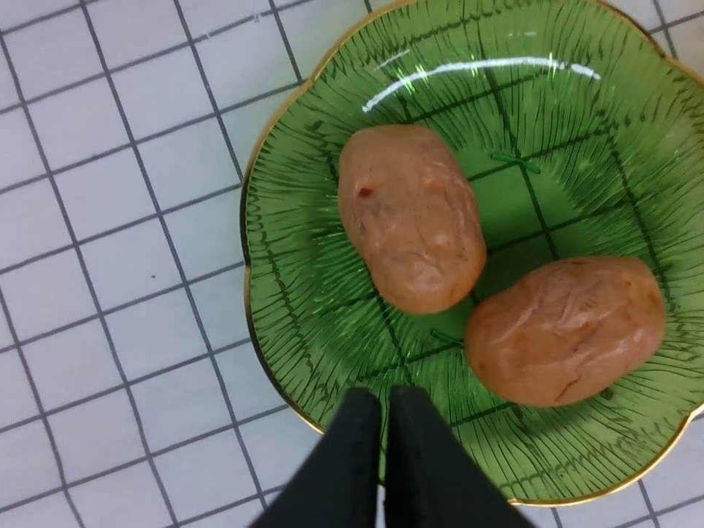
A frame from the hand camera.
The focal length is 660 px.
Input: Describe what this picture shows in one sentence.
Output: Two orange-brown, potato-like objects sit in a green glass dish with a gold rim on a white surface with a dark grid, with dark gripper fingers at the bottom edge.
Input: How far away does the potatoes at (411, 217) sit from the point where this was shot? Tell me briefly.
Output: Looks like 29.8 cm.
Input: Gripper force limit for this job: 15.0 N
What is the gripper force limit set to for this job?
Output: The gripper force limit is 15.0 N.
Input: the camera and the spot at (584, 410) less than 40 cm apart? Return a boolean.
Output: true
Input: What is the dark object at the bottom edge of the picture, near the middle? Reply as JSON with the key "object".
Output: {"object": "gripper fingers"}
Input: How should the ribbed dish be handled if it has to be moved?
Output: Gently, keeping it level.
